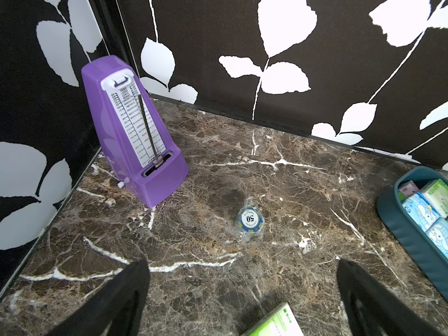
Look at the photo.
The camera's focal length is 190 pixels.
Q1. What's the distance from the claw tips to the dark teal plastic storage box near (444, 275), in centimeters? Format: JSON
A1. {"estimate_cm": 40.7}

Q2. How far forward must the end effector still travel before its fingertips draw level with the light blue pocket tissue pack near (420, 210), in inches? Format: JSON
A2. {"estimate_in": 8.4}

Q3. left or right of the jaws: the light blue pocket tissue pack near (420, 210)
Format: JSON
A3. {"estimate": "right"}

